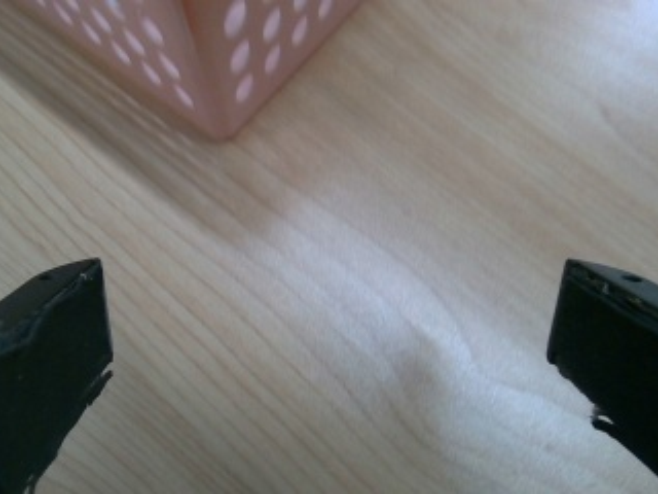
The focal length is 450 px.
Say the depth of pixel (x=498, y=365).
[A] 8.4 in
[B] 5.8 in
B

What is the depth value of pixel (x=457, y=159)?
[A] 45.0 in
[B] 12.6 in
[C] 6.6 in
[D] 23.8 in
C

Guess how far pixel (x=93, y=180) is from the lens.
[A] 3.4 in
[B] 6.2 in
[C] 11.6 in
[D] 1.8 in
B

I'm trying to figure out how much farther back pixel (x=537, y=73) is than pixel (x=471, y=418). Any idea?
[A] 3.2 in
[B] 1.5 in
B

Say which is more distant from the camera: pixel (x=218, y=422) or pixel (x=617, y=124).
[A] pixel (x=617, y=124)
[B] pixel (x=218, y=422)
A

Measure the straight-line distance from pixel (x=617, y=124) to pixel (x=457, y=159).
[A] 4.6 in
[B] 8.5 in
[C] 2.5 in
C

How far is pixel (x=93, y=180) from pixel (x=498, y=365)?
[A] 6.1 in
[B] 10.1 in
A

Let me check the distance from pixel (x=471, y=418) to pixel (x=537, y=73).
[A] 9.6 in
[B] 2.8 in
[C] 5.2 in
C

